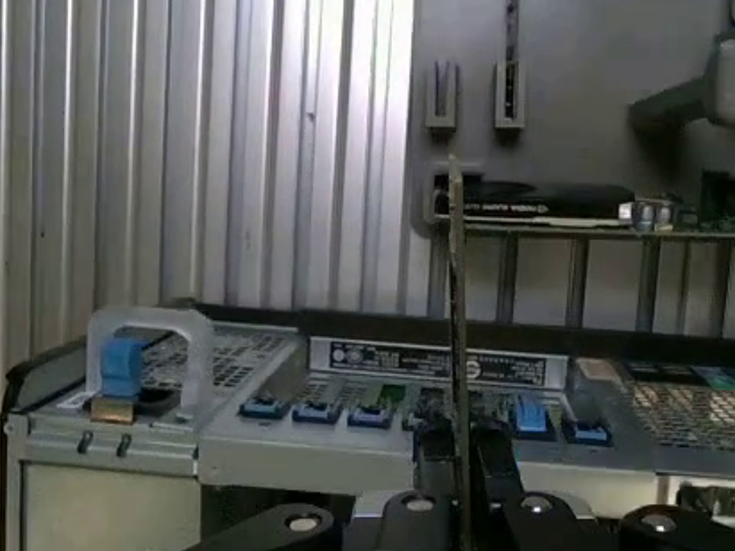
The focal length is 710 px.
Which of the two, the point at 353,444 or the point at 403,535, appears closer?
the point at 403,535

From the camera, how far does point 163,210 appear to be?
0.41 m

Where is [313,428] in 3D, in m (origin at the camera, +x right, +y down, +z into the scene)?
(-0.019, 0.055, 0.258)

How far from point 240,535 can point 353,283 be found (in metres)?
0.30

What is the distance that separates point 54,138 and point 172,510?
0.25 meters

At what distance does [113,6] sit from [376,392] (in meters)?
0.26

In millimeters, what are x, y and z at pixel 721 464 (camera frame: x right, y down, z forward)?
(121, 65, 236)

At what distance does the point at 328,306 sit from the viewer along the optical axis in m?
0.40

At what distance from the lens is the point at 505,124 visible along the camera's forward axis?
0.35m

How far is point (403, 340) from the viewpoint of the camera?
0.39 metres

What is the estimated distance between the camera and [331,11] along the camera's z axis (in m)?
0.38

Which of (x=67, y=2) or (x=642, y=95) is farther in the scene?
(x=67, y=2)

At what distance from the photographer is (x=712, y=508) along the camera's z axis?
227 millimetres

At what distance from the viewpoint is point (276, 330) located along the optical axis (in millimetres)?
398

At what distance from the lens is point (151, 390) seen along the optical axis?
0.909ft

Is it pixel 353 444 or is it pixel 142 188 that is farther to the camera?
pixel 142 188

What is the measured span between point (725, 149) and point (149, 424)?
1.023ft

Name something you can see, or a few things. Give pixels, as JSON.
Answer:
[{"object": "ram", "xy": [455, 322]}]
